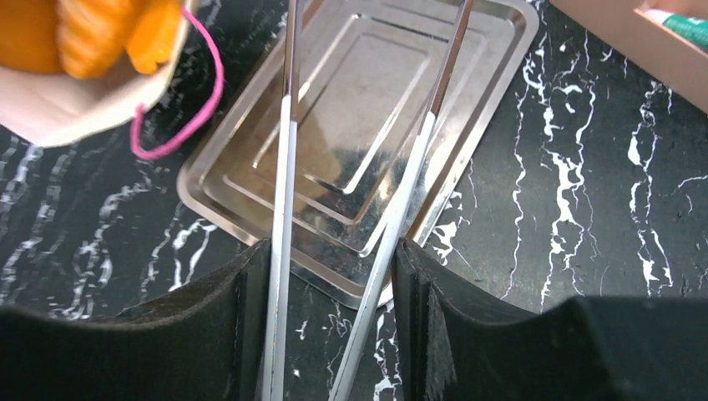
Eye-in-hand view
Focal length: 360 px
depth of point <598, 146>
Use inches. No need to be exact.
Close to 12 inches.
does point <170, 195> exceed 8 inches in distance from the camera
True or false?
True.
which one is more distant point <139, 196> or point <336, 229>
Point <139, 196> is the more distant one.
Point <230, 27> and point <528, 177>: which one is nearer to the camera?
Point <528, 177> is closer.
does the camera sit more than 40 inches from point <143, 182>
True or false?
False.
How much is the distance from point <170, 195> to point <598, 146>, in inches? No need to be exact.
Approximately 16 inches.
